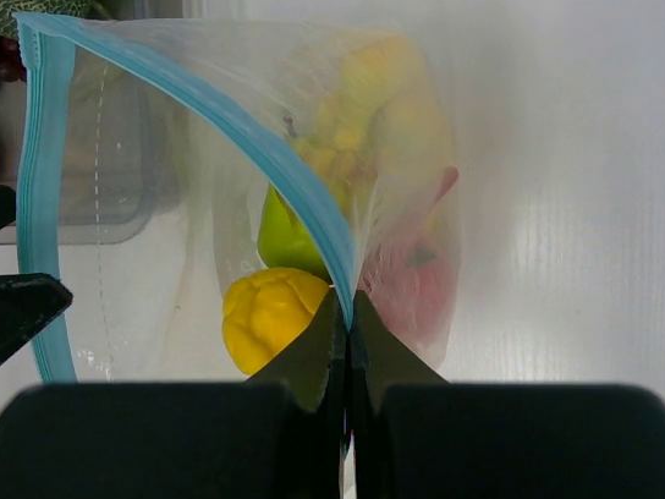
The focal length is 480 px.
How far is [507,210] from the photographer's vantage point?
0.343 meters

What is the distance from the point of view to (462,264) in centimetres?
35.7

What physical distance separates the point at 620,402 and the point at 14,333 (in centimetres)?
16.6

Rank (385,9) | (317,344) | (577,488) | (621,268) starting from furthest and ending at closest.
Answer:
(385,9) > (621,268) > (317,344) > (577,488)

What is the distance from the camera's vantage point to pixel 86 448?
0.105 ft

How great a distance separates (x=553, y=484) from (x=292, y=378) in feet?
0.185

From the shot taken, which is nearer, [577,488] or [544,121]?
[577,488]

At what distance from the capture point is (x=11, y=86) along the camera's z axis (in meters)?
0.477

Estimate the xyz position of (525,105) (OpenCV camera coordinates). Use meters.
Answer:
(0.137, -0.102, 0.331)

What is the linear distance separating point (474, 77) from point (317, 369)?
31.2 cm

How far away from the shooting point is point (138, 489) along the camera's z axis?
0.100ft

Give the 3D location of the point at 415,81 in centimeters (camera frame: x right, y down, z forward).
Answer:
(6.1, -12.3, 34.6)

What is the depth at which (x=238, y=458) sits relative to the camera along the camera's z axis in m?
0.031

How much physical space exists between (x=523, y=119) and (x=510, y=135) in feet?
0.046

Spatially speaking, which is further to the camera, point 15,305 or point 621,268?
point 621,268

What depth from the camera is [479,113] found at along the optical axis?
342 millimetres

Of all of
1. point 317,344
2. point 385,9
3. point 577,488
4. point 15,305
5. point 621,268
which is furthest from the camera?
point 385,9

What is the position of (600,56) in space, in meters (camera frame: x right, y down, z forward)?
(0.182, -0.131, 0.312)

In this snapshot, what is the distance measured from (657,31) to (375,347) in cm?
33.2

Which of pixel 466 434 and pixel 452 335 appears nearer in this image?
pixel 466 434

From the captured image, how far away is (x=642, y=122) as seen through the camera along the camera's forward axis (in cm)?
30.8

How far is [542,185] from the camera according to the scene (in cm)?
33.3
